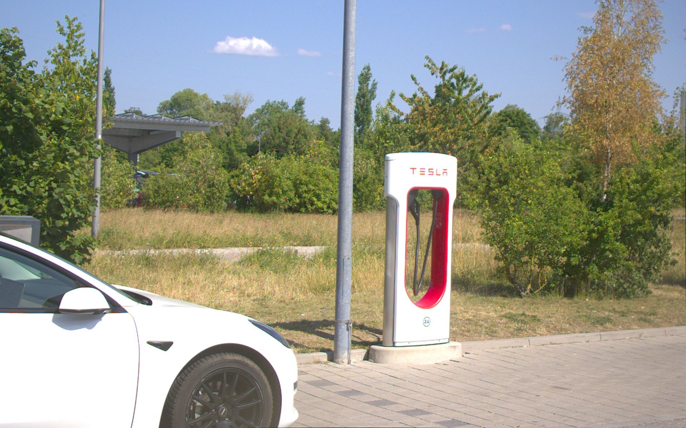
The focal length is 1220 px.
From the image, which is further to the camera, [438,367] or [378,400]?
[438,367]

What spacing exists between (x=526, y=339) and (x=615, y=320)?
5.51ft

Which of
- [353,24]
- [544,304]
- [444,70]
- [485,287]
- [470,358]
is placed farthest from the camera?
[444,70]

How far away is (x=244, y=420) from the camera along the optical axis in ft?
22.6

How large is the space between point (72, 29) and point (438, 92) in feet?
46.2

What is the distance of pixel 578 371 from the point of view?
10685 mm

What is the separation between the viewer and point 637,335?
12.7m

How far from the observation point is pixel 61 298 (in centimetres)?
639

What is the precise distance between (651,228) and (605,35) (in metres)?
21.2

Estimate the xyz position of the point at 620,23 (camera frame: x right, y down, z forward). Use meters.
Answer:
(8.16, -5.42, 35.73)

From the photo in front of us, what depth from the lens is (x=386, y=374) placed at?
32.9 feet

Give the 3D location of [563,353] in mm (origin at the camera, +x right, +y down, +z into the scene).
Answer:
(2106, 1357, 11565)

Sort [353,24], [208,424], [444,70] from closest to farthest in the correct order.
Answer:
1. [208,424]
2. [353,24]
3. [444,70]

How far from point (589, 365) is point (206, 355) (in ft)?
17.7

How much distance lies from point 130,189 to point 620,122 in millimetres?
14329

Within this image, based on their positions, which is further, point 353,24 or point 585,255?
point 585,255

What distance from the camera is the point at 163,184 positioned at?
112ft

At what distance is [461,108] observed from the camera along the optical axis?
4258cm

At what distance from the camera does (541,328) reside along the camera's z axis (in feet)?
41.1

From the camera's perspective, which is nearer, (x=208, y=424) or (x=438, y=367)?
(x=208, y=424)

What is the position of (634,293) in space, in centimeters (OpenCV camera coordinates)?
(376, 106, 1563)

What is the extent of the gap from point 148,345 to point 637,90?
31.2 metres

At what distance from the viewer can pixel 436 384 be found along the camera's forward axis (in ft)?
32.6
